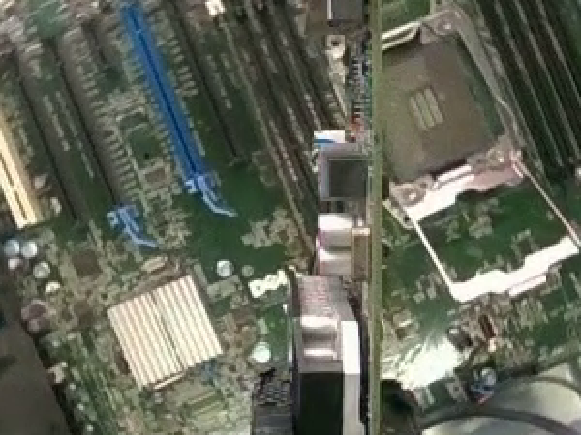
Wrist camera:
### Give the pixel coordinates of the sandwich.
I can't tell, because I don't see any sandwich.

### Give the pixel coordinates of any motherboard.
(x=183, y=186)

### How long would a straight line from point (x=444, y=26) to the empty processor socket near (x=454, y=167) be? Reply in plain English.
Taking depth into account, point (x=444, y=26) and the empty processor socket near (x=454, y=167) are 7.0 cm apart.

